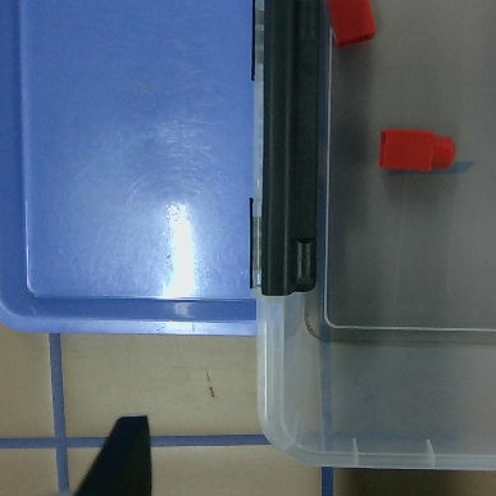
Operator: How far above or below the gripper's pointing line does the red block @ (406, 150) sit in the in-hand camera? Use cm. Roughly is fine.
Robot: 7 up
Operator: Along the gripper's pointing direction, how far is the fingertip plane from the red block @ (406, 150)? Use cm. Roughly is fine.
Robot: 31
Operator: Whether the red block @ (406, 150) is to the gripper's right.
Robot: Yes.
